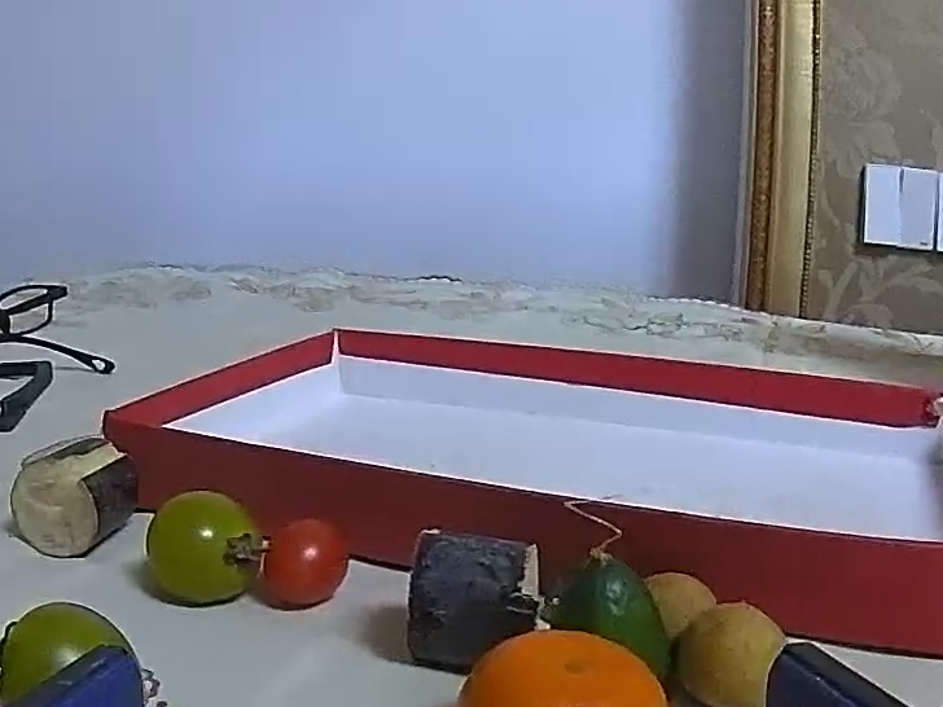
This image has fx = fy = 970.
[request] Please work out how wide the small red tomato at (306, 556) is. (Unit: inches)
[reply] 1.0 inches.
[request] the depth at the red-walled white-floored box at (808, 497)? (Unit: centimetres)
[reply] 37.0 centimetres.
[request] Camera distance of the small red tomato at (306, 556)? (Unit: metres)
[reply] 0.279 metres.
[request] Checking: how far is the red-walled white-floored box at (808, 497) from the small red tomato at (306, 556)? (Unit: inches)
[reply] 8.1 inches.
